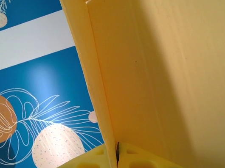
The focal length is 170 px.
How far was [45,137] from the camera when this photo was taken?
0.523 metres

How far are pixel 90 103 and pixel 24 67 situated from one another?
246mm

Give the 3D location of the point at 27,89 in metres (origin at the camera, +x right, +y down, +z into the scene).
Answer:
(-0.272, 0.018, 0.539)

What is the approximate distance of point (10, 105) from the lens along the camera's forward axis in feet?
1.782

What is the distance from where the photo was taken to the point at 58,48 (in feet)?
1.747

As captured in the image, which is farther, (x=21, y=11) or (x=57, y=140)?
(x=21, y=11)

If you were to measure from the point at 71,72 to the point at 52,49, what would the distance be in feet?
0.317

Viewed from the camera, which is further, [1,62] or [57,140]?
[1,62]

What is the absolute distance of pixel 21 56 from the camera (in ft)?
1.796

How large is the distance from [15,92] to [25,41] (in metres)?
0.169

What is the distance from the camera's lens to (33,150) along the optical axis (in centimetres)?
52.6

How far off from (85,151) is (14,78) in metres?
0.330

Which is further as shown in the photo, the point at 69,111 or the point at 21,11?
the point at 21,11

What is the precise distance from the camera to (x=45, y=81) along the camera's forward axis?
0.532 meters

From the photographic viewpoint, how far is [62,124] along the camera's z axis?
517mm

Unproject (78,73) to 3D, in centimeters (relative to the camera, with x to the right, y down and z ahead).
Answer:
(-10.4, -3.2, 51.9)

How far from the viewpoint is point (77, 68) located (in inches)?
20.49
